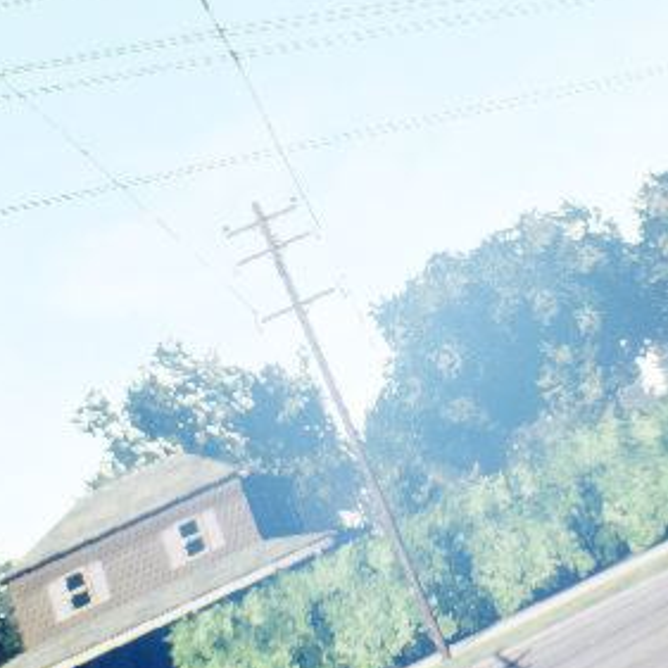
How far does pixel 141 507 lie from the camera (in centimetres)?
3352

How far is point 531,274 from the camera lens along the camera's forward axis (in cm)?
7596

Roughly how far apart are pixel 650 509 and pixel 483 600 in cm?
469

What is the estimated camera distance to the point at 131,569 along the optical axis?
32879 mm

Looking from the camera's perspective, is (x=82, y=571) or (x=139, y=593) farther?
(x=82, y=571)

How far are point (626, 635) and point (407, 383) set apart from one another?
62.1 meters

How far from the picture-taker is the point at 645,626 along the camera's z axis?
12330 millimetres

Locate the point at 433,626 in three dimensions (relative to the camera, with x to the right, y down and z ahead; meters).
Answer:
(2.33, 6.51, 17.37)

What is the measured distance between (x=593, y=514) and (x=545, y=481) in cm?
141

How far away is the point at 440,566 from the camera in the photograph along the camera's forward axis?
19037mm

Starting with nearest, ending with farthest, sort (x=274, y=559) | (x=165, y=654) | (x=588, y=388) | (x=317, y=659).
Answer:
1. (x=317, y=659)
2. (x=274, y=559)
3. (x=165, y=654)
4. (x=588, y=388)

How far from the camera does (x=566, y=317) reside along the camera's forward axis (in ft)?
251

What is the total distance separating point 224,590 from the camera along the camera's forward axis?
29.0 metres

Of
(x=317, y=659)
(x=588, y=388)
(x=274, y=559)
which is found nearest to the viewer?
(x=317, y=659)

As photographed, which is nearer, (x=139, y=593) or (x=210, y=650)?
(x=210, y=650)

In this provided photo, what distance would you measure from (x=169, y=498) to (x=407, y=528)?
16593 millimetres

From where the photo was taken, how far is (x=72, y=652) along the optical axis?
96.9ft

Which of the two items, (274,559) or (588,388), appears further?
(588,388)

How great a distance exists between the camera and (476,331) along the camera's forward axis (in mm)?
70457

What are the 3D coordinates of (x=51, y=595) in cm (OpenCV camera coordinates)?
(-1133, 1058, 3312)

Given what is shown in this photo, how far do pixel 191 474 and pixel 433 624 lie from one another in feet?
61.4

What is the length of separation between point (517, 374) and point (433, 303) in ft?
44.9

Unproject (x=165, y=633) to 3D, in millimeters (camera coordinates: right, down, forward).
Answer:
(-6548, 11899, 32113)
